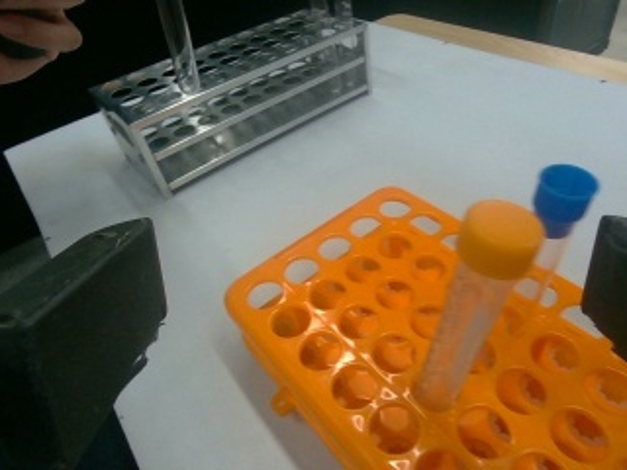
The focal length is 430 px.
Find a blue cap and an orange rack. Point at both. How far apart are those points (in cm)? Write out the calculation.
Blue cap: at (569, 185), depth: about 12.4 cm
Orange rack: at (336, 306), depth: about 20.3 cm
Offset across the image: about 8.5 cm
Depth offset = 20.3 - 12.4 = 7.9 cm
Distance = sqrt(offset across the image^2 + depth offset^2) = sqrt(8.5^2 + 7.9^2) = 11.6 cm
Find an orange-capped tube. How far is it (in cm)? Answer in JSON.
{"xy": [500, 232], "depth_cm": 10.6}
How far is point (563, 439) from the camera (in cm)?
14.7
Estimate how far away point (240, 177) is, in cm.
37.4
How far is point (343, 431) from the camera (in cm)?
15.6
